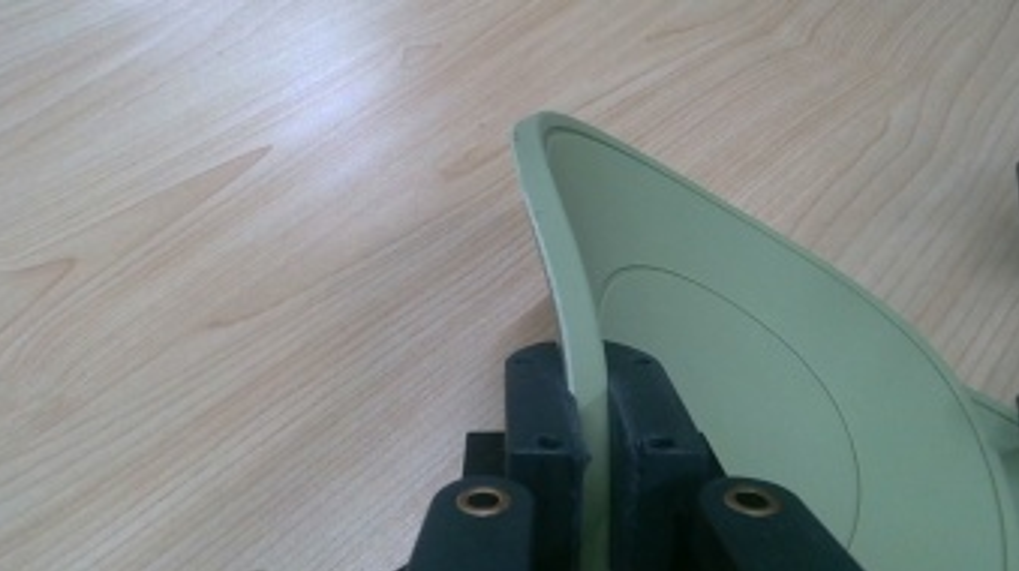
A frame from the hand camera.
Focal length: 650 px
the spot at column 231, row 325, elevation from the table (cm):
0.0
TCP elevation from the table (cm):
6.0
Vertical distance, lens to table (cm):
16.1
